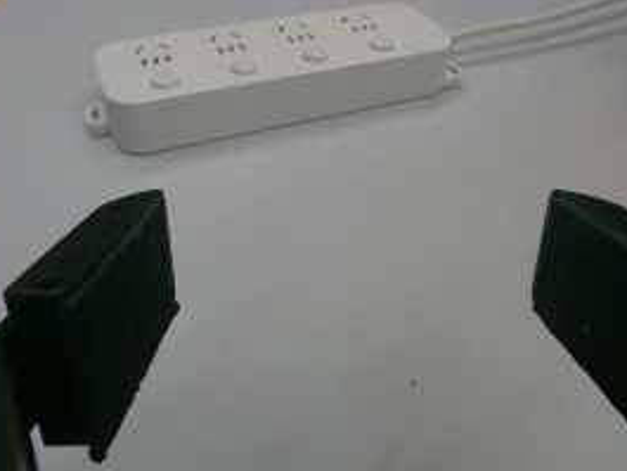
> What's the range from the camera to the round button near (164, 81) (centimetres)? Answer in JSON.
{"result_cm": 25.9}
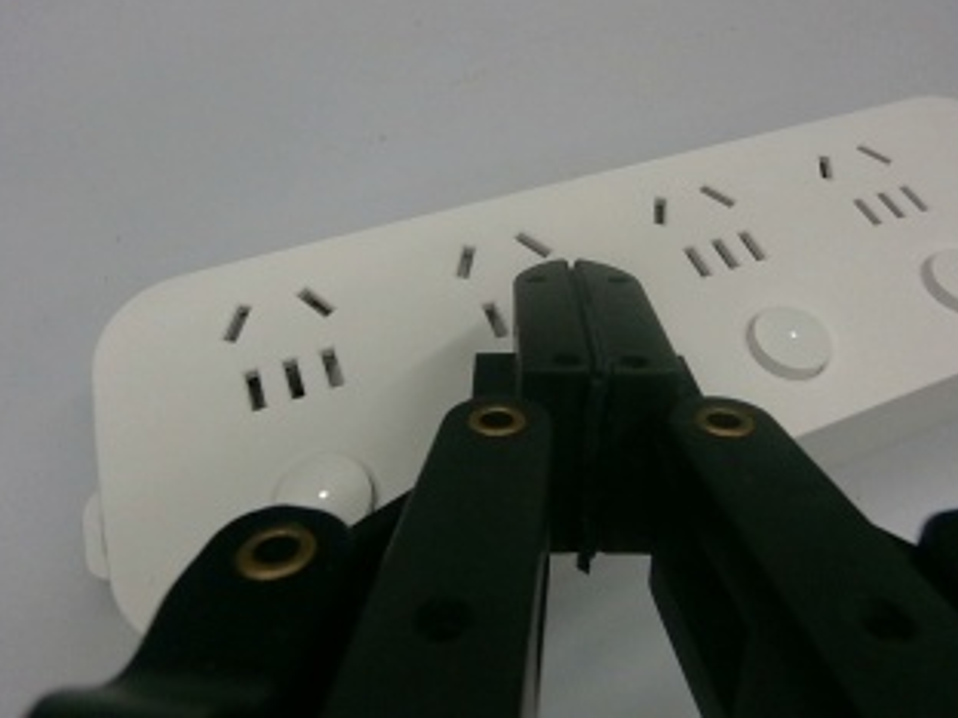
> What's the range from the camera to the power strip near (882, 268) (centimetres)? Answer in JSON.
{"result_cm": 13.3}
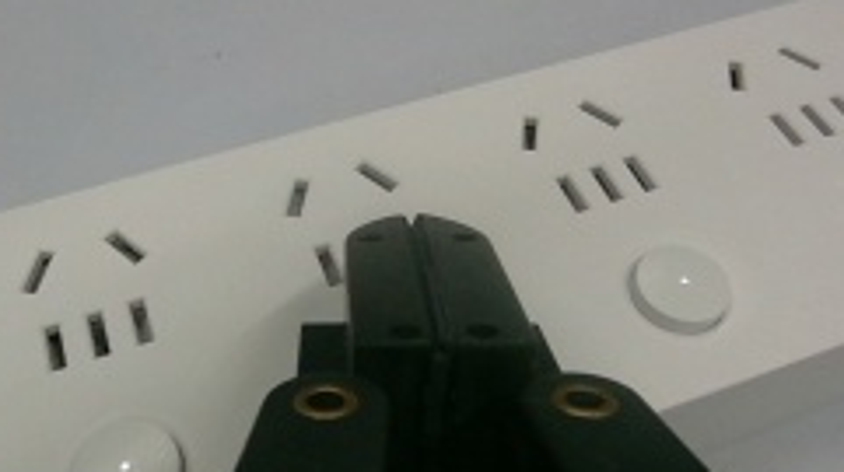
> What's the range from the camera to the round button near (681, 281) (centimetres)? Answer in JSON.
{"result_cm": 11.4}
